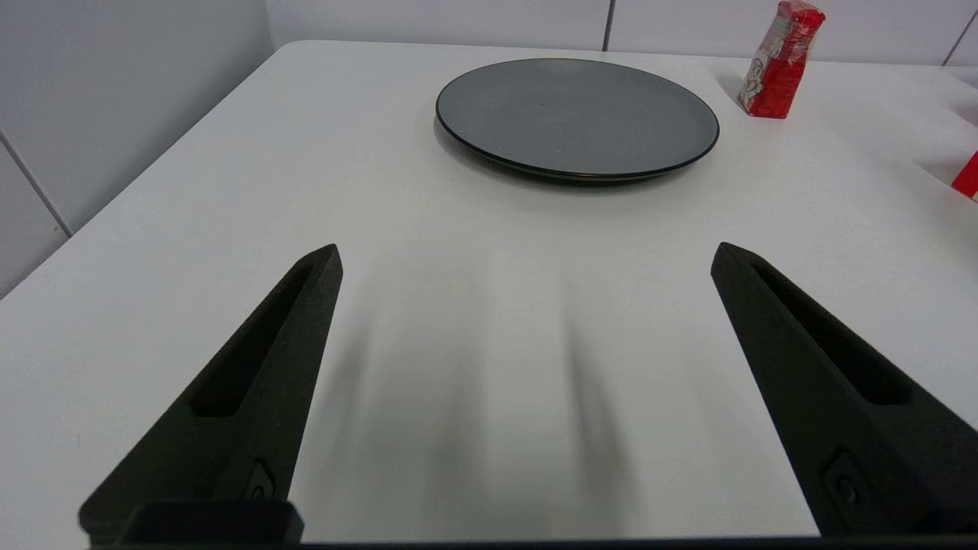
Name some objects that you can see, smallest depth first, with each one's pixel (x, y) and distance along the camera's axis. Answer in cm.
- gray plate: [581, 120], 41.7 cm
- red snack package: [775, 72], 42.5 cm

